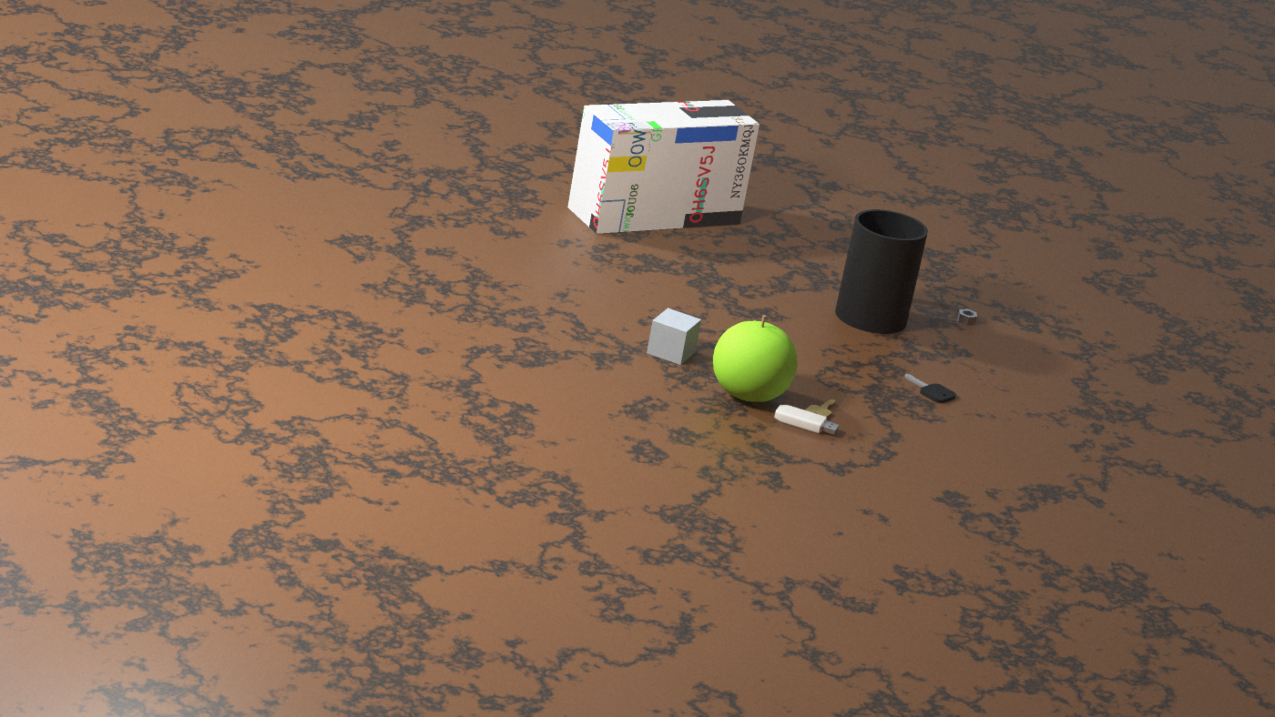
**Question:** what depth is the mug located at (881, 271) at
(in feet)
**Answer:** I'd estimate 7.6 feet.

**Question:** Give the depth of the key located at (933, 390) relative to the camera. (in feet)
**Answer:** It's 7.4 feet away.

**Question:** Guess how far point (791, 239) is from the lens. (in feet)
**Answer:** I'd say 8.2 feet.

